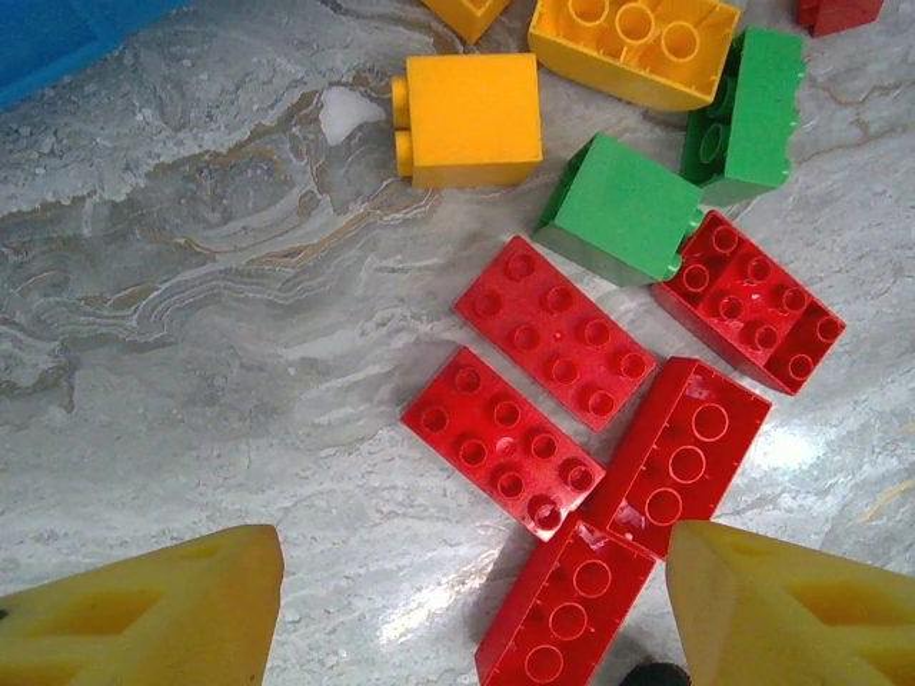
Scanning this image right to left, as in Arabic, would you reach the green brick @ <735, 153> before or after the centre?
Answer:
Before.
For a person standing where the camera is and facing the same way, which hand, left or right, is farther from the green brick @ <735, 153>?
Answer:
Left.
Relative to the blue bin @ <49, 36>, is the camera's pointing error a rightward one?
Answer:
Yes.
